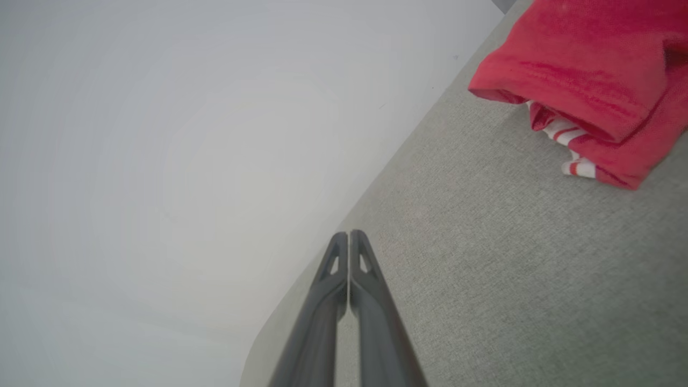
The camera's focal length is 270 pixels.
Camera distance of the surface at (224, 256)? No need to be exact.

64 centimetres.

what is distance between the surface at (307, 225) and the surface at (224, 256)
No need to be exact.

22 centimetres.

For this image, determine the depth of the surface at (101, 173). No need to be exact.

52 centimetres.

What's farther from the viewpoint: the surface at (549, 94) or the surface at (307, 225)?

The surface at (307, 225).

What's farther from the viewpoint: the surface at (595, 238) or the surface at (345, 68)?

The surface at (345, 68).

